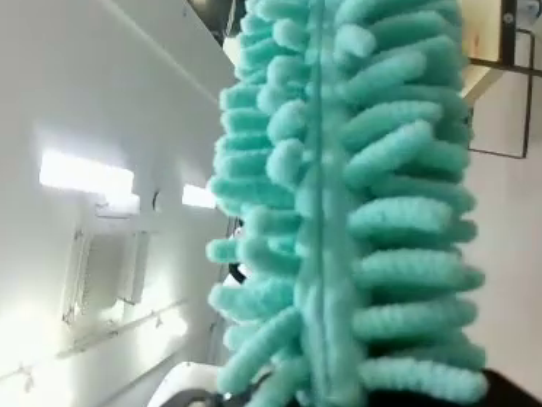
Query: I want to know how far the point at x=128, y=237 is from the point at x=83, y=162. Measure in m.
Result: ~0.85 m
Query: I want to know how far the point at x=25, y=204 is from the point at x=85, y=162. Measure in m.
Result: ~0.50 m
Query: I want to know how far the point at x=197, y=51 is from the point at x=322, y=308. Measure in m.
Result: ~3.98 m
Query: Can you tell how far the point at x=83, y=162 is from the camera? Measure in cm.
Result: ~289 cm
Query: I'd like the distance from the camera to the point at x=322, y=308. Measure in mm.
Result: ~99 mm
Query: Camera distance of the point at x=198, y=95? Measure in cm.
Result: ~413 cm
